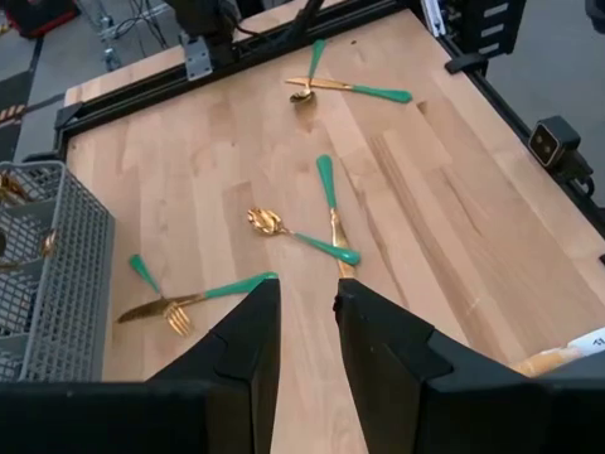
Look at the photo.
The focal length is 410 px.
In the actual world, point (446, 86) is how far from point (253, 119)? approximately 31 cm
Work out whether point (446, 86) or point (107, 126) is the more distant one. point (107, 126)
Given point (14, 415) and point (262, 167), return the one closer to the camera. point (14, 415)
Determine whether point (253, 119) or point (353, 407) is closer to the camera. point (353, 407)
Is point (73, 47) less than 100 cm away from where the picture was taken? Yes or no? no
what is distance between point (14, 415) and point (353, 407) approximately 43 cm
